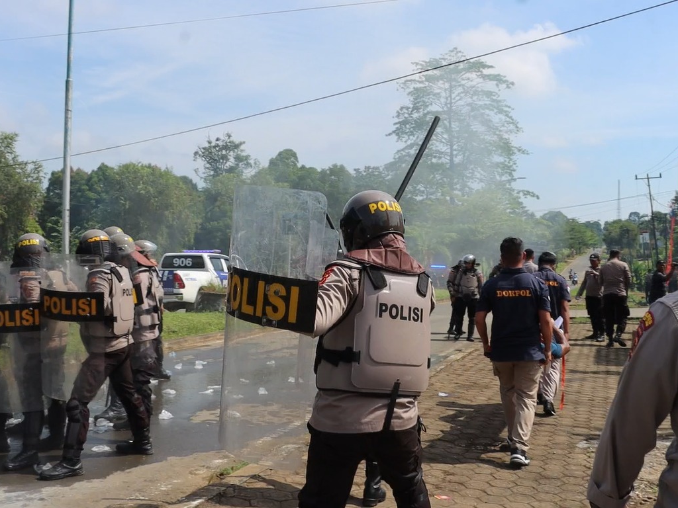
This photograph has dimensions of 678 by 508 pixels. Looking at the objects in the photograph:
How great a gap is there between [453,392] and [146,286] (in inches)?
160

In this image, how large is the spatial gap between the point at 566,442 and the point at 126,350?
3978 millimetres

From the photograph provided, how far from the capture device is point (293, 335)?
4114 millimetres

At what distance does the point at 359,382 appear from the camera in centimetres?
303

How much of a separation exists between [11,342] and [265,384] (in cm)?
326

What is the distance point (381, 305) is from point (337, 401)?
46cm

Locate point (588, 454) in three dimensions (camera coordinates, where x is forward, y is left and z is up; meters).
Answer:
(5.96, -2.12, -1.71)

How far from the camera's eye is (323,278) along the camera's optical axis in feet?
10.0

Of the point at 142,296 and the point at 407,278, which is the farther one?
the point at 142,296

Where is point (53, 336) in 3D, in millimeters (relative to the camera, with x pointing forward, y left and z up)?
(6082, 2409, -697)

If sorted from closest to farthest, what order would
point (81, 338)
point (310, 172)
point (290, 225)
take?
point (290, 225)
point (81, 338)
point (310, 172)

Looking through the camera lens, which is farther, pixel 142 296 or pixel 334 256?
pixel 142 296

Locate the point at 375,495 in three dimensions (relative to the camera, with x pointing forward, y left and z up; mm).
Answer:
(4615, -241, -1575)

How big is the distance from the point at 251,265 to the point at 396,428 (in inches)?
48.3

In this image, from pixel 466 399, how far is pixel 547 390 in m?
1.18

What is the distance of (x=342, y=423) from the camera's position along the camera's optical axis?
303 centimetres

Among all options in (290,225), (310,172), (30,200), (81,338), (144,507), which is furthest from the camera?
(310,172)

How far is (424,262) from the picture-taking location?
125 feet

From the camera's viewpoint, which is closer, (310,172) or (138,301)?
(138,301)

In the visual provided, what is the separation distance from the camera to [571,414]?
7.58m

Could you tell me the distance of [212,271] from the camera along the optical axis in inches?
829

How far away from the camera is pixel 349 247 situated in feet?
11.4

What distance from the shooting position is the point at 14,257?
6.43 m
